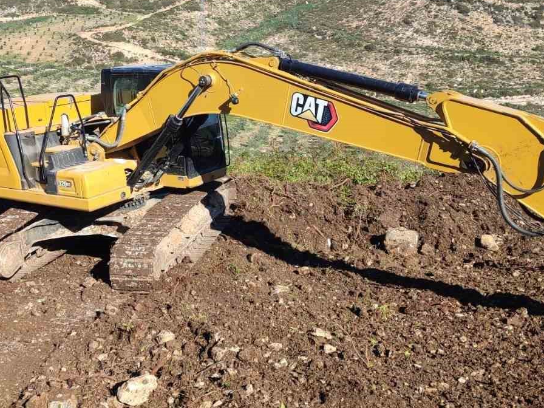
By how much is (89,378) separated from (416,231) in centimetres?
493

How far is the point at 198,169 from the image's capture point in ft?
29.1

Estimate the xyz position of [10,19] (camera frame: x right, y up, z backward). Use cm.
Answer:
(-1966, 1385, -4810)

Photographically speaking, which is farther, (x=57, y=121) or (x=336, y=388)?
(x=57, y=121)

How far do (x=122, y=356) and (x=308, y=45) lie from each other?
3515 cm

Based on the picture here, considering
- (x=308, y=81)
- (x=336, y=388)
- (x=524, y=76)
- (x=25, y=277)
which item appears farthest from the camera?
(x=524, y=76)

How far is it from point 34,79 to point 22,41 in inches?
516

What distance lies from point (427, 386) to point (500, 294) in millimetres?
2139

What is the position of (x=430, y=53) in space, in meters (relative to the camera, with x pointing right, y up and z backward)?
(8.46, 8.12, -36.58)

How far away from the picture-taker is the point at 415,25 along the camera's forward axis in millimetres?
41367

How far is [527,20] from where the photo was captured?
132 ft

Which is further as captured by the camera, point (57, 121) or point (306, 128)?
point (57, 121)

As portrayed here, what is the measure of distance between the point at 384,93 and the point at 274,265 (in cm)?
310

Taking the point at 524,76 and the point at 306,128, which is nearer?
the point at 306,128

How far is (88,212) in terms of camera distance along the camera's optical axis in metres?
8.32

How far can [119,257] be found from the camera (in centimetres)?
760

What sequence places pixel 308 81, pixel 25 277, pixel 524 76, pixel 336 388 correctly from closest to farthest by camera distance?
1. pixel 336 388
2. pixel 308 81
3. pixel 25 277
4. pixel 524 76

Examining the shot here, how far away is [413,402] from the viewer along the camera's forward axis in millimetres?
5701

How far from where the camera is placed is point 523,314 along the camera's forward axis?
22.9 ft

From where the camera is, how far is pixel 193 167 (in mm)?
8781

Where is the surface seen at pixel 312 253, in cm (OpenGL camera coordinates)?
(53, -65, -917)

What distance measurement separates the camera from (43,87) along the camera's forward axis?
1084 inches

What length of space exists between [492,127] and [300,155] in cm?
940
